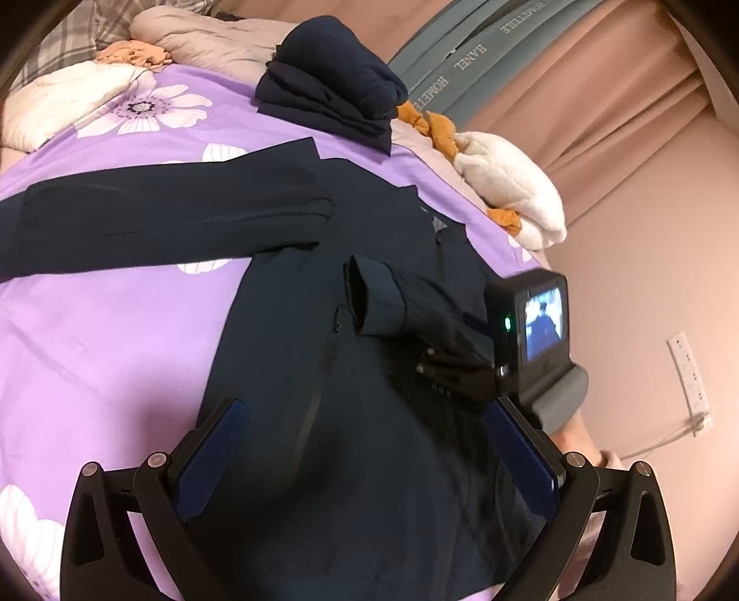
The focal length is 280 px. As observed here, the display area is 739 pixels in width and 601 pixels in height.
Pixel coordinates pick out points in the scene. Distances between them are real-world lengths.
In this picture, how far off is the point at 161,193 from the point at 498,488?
1.649ft

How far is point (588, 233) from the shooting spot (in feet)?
3.942

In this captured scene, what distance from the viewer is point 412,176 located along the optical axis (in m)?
0.583

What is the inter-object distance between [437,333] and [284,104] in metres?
0.503

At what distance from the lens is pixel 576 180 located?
110.1 cm

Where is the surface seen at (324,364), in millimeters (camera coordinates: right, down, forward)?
(-39, 43, 246)

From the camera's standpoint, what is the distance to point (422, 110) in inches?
42.01

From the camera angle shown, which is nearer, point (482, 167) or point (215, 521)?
point (215, 521)

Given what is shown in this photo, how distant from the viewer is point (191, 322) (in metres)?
0.201

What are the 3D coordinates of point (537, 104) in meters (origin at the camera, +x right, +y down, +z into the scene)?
(0.784, -0.984, 0.867)

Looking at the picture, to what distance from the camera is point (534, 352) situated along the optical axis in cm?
15.4

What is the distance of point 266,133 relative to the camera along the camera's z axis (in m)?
0.382

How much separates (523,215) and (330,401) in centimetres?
81.1

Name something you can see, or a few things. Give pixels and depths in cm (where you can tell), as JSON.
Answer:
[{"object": "dark navy jacket", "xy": [370, 463], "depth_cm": 21.7}, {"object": "purple flowered bedspread", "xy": [116, 347]}, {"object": "wall socket", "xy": [688, 375]}]

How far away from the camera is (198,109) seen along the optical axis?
0.323 m

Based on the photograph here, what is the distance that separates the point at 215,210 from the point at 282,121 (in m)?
0.317

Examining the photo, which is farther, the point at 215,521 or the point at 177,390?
the point at 177,390

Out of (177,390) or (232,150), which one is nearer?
(177,390)
